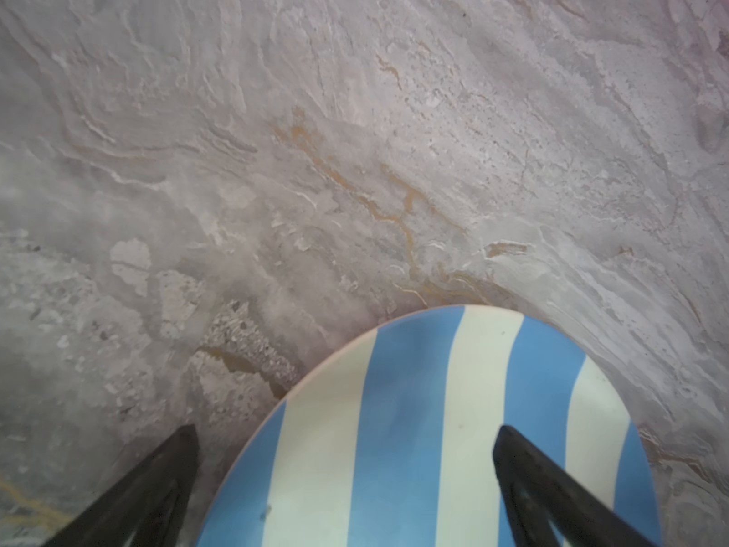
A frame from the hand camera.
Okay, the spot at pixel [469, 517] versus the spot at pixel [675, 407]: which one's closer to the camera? The spot at pixel [469, 517].
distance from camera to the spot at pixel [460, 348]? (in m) 0.125m.
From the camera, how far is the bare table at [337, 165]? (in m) 0.119m.
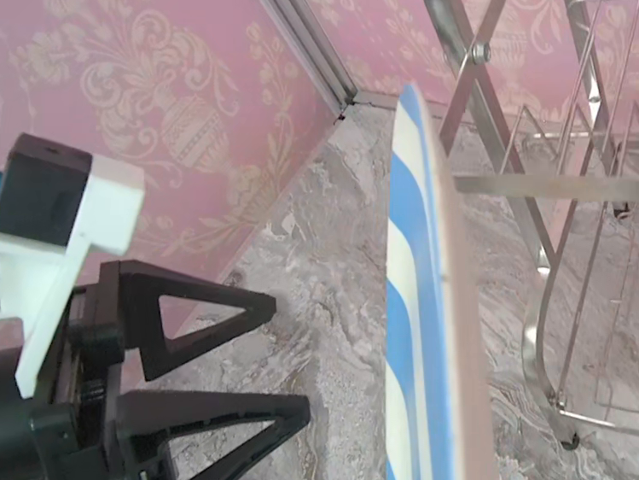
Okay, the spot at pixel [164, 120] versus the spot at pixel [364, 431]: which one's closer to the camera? The spot at pixel [364, 431].
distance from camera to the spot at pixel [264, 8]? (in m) 0.839m.
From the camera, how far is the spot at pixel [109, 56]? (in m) 0.738m.
